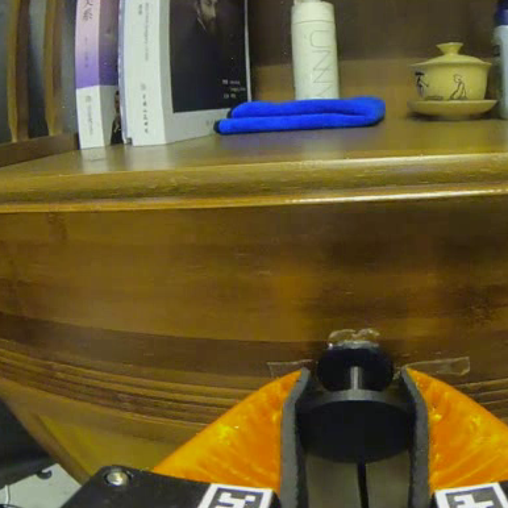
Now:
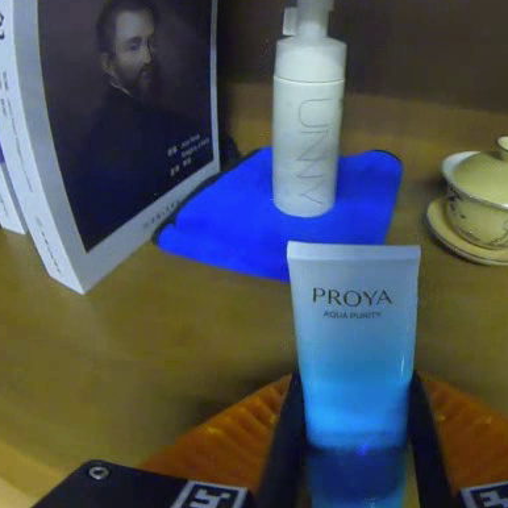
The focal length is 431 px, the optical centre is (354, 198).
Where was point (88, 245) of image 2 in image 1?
[175, 110]
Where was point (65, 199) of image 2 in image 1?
[168, 76]
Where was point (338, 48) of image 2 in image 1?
[329, 6]
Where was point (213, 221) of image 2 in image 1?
[258, 109]
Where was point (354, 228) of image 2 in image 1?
[358, 108]
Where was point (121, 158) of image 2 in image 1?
[197, 66]
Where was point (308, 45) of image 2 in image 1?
[311, 2]
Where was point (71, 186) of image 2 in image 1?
[172, 69]
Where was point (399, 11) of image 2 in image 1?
[360, 2]
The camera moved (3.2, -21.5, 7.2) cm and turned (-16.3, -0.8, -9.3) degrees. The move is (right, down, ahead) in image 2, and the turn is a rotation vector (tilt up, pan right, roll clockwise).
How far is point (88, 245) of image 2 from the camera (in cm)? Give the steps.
Same point in image 1: (175, 110)
Lens distortion: too large to triangulate
Depth by eye ≈ 20.5 cm
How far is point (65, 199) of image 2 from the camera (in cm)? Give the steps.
Same point in image 1: (168, 76)
Lens distortion: too large to triangulate
Depth by eye ≈ 18.2 cm
